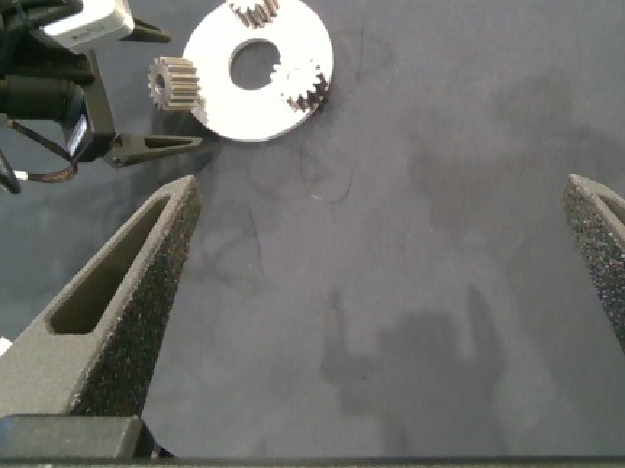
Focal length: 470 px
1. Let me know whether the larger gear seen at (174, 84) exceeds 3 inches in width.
No
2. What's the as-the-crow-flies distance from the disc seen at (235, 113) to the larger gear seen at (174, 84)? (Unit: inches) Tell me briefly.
Roughly 2.1 inches in a straight line.
